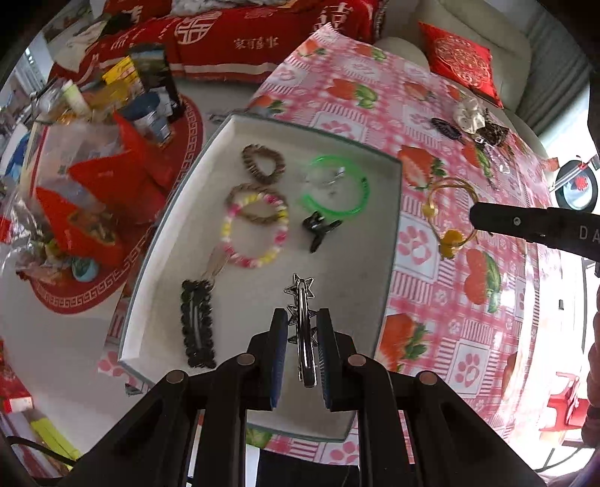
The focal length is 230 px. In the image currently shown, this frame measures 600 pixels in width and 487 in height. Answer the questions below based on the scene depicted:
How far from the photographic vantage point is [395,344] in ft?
0.687

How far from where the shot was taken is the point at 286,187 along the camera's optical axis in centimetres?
23.6

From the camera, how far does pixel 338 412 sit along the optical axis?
177 mm

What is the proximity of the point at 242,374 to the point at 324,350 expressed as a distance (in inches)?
1.37

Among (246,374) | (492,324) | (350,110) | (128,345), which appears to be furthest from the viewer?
(350,110)

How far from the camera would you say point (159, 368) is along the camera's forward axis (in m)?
0.172

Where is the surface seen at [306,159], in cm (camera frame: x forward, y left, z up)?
(25.0, -0.4, 11.1)

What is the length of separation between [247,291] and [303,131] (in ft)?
0.598

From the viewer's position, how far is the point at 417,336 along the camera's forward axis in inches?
8.40

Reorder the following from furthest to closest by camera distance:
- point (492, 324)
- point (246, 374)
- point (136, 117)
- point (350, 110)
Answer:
point (136, 117), point (350, 110), point (492, 324), point (246, 374)

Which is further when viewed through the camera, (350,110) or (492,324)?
(350,110)

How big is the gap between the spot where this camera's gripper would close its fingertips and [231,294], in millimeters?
95

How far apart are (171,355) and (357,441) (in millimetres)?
203

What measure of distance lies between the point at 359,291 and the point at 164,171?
459 millimetres

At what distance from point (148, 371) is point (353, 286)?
213 mm

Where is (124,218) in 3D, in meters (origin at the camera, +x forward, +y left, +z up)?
(0.364, 0.363, 0.076)

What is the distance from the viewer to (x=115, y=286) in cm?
36.9

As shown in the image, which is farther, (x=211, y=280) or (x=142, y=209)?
(x=142, y=209)

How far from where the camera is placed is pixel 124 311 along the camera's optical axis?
0.548 ft

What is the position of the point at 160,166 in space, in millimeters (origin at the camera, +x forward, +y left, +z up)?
(392, 299, 189)

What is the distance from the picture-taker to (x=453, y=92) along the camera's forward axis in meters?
0.386

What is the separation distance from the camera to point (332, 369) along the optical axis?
0.078 metres

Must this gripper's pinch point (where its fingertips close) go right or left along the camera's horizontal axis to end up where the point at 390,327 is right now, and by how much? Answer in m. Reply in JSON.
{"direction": "right", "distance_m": 0.088}

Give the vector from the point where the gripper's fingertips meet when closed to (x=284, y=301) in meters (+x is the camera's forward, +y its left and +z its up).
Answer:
(0.074, 0.016, -0.006)

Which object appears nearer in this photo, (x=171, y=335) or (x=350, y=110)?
(x=171, y=335)

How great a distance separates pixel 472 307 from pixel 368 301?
0.154 m

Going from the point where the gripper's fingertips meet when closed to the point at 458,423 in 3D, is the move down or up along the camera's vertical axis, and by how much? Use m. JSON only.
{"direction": "down", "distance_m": 0.018}
